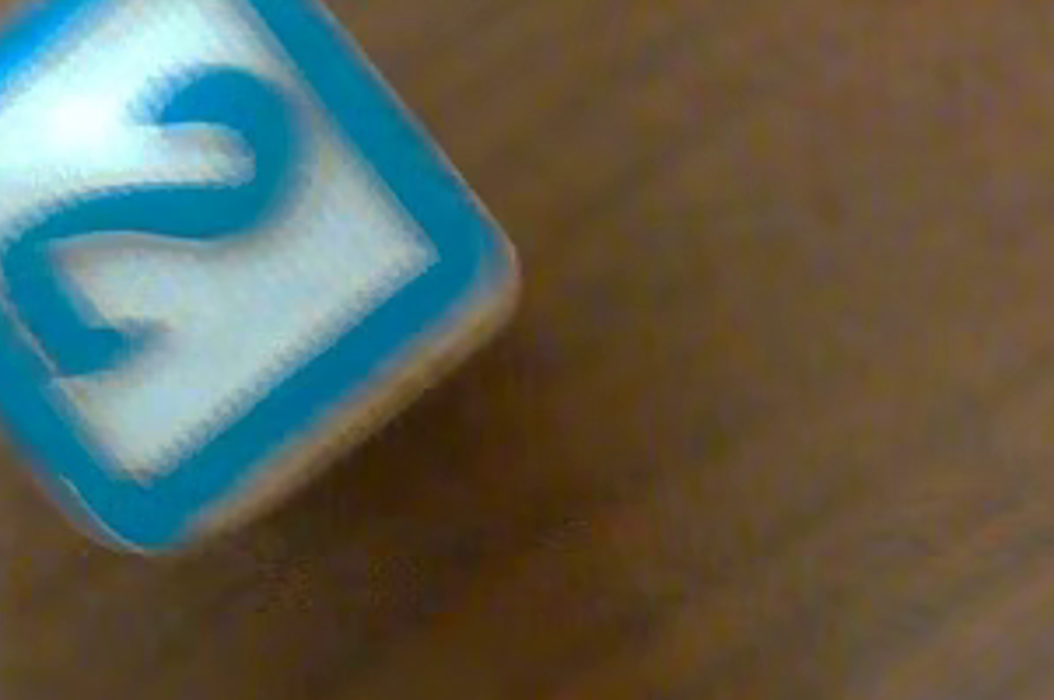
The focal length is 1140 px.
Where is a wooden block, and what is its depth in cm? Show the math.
Location: (180, 229)
Edges: (7, 24), (342, 442)
Span in pixels = √((342 - 7)² + (442 - 24)²) = 536 px
Real span ≈ 3.2 cm
Depth = focal length · real span / span in pixels = 1140 · 3.2 / 536 = 6.8 cm
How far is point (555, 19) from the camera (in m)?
0.094
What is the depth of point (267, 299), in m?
0.067
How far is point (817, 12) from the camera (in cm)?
9.2
